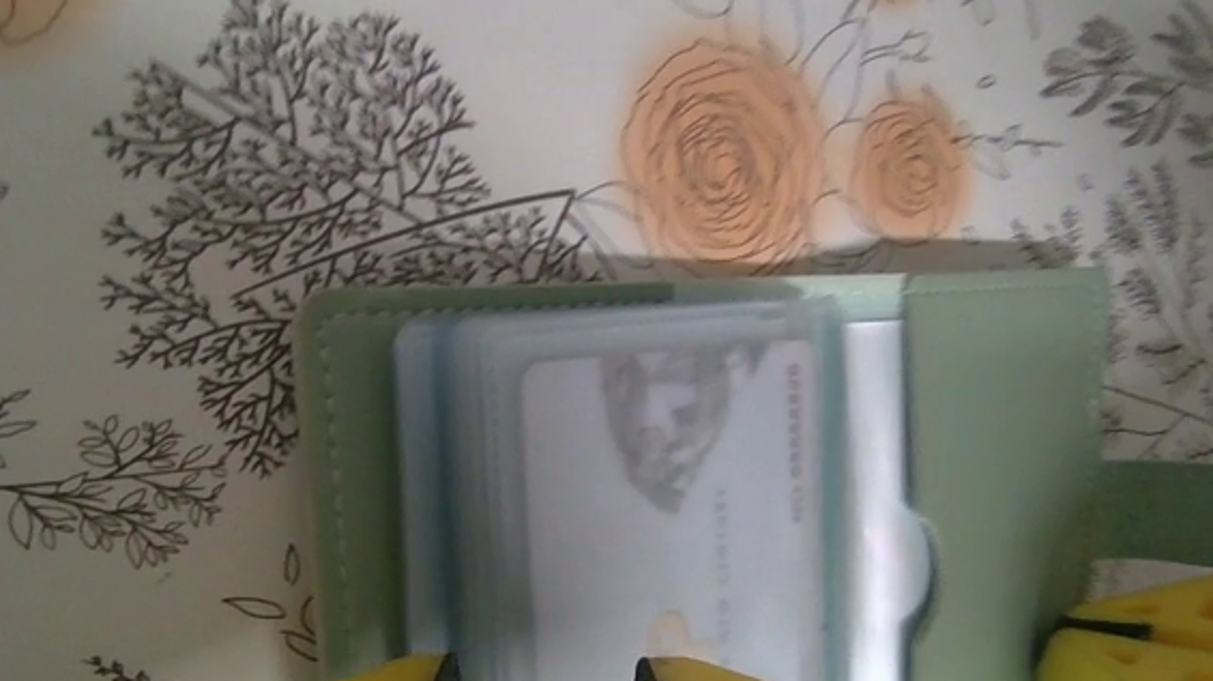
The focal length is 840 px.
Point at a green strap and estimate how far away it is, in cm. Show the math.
Position in the image: (1153, 503)
Edge pixels: (1156, 462), (1156, 557)
Span in the image = 557 - 462 = 95 px
Real span ~ 2.1 cm
Distance from the camera = focal length * real span / span in the image = 840 * 2.1 / 95 = 18.6 cm
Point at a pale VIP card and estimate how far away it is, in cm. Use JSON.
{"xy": [670, 460], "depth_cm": 11.6}
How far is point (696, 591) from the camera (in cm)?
11.9
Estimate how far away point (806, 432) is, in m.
0.129
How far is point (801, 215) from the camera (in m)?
0.142
